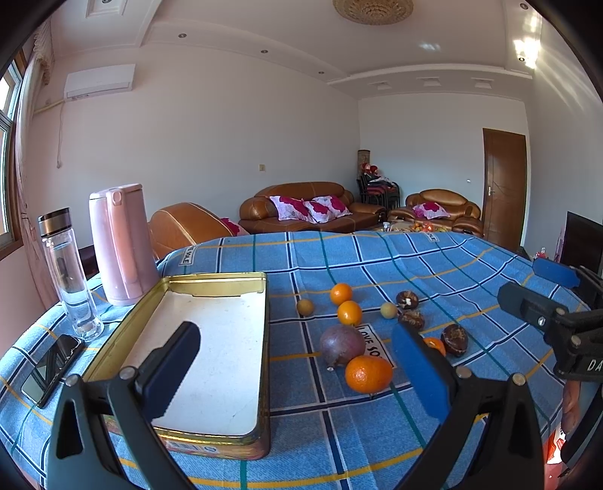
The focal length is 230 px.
[request] Work out how far the spot at pixel [201, 307] is from the camera's viewpoint.
[reply] 0.36 m
[request] Report the depth value at the spot at pixel [228, 201].
[reply] 2.70 m
[request] Let me check the distance from the spot at pixel [122, 118] to the spot at pixel [376, 129].
[reply] 4.35 m
[request] Quick one: depth of the spot at pixel [253, 279]?
[reply] 0.38 m
[request] The spot at pixel [410, 128] is how far from the camera?
[reply] 3.47 m
[request] Is the spot at pixel [122, 118] farther from the camera than the spot at pixel [376, 129]? (Y/N)
[reply] N
[request] How much distance separates the camera from the spot at pixel [398, 158]?
[reply] 3.82 m
